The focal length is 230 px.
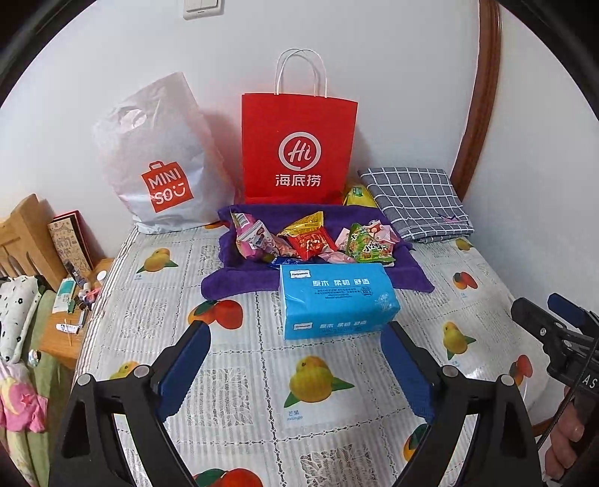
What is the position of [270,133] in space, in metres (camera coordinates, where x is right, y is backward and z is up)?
(-0.046, -0.386, 0.240)

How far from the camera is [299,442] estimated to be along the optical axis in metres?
0.192

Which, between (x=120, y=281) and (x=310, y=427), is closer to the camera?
(x=310, y=427)

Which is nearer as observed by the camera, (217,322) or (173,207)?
(217,322)

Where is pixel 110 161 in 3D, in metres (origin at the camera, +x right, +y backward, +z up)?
(-0.357, -0.307, 0.191)

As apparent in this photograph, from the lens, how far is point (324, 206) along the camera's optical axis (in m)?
0.500

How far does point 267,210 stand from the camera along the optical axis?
48.6 centimetres

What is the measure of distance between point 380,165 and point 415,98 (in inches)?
9.20

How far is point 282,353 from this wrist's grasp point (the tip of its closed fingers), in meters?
0.172

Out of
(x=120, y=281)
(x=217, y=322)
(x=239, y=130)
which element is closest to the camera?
(x=217, y=322)

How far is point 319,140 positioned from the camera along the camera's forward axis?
16.13 inches

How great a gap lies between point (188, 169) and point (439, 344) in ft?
1.713

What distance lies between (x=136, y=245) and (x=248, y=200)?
26.9 cm

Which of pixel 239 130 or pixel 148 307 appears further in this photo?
pixel 239 130

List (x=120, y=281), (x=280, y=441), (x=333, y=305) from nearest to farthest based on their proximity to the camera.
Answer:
(x=280, y=441), (x=333, y=305), (x=120, y=281)

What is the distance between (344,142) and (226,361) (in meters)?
0.443

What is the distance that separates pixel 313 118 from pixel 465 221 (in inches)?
20.65

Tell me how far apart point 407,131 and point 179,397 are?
710mm

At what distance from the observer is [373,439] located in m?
0.193

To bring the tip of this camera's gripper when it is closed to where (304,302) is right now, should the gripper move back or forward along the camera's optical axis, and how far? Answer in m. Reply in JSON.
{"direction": "forward", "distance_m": 0.142}

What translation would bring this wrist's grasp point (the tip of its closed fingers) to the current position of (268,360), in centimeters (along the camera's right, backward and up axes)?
(-3.3, -13.9, -9.2)

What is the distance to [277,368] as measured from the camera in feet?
0.860

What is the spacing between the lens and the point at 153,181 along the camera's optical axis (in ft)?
1.208

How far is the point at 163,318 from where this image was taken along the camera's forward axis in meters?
0.297

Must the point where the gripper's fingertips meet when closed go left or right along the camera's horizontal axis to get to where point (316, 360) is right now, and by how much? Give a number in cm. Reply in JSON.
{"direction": "right", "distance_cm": 2.8}

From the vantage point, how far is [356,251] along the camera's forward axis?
365mm

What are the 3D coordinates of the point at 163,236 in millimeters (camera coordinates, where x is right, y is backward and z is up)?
(-285, -438, 50)
